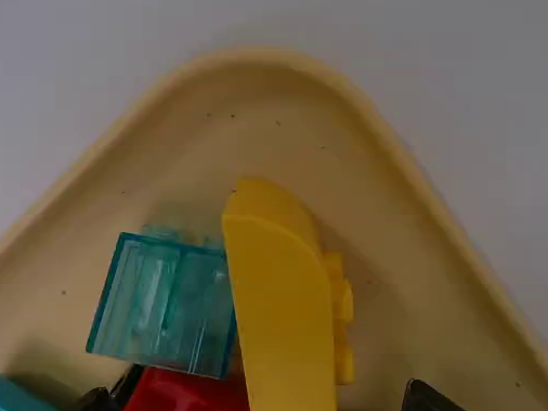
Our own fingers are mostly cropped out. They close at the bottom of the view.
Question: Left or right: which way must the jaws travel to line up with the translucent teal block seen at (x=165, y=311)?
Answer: Left.

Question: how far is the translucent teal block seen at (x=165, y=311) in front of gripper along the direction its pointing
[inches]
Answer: 0.6in.

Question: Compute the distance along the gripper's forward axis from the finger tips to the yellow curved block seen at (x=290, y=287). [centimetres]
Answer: 0.5cm.

